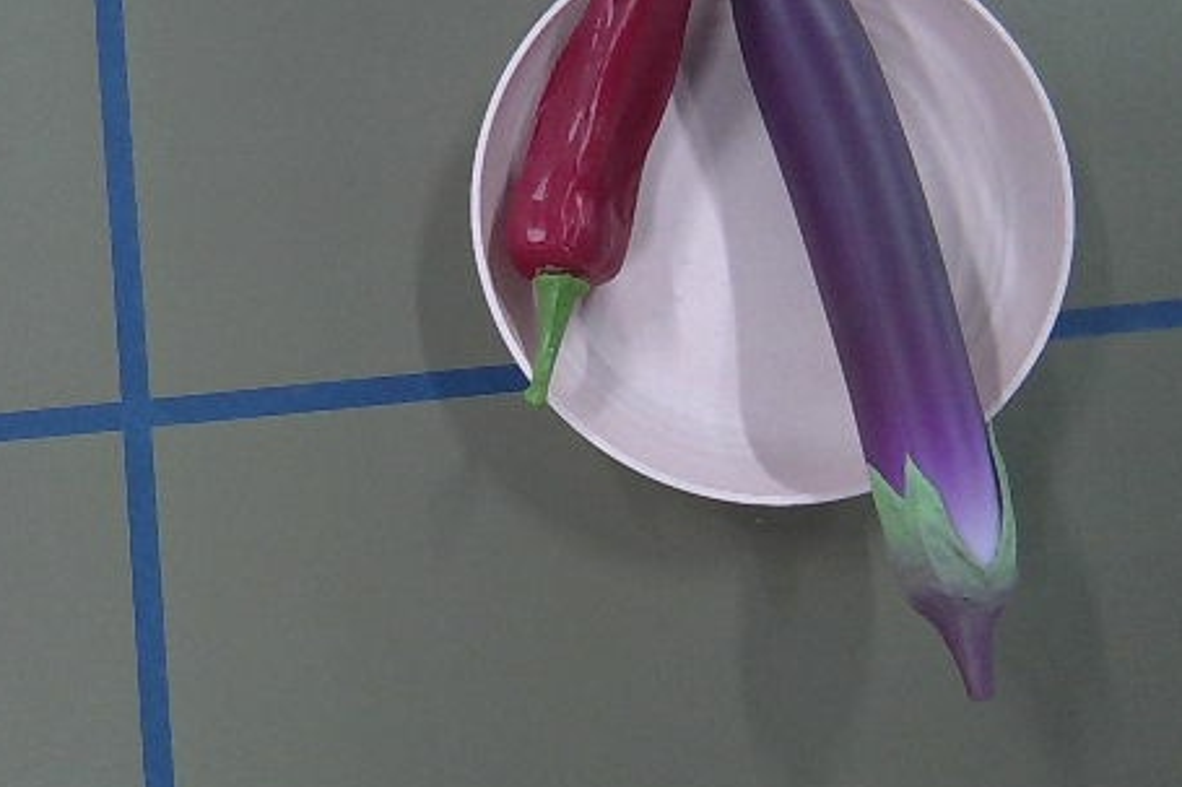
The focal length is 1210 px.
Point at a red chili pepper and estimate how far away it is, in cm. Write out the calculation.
Location: (601, 87)
Opposite edges: (537, 116), (647, 148)
Size in pixels = √((647 - 537)² + (148 - 116)²) = 115 px
Actual size ≈ 3.7 cm
Depth = focal length · actual size / size in pixels = 1210 · 3.7 / 115 = 38.9 cm
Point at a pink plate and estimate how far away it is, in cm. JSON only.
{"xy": [728, 357], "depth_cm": 41.6}
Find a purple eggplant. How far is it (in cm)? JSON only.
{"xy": [868, 227], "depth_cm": 37.6}
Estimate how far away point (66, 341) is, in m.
0.425
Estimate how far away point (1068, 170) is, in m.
0.395
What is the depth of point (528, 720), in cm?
40.9
